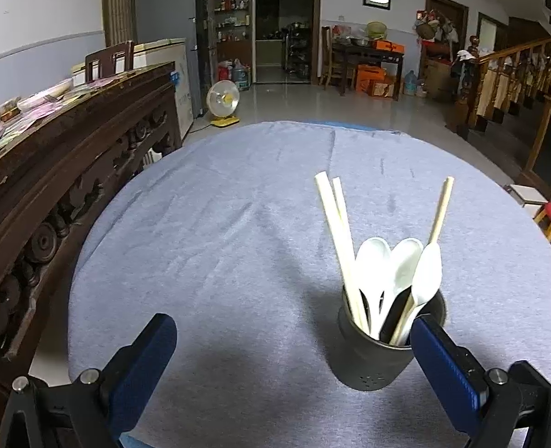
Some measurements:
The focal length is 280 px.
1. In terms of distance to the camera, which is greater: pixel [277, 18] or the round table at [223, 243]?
Looks like pixel [277, 18].
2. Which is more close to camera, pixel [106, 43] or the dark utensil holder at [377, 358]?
The dark utensil holder at [377, 358] is closer to the camera.
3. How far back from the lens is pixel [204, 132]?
I'd estimate 2462 mm.
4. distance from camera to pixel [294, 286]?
329 mm, roughly.
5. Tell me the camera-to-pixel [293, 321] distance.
Estimated at 290 mm.
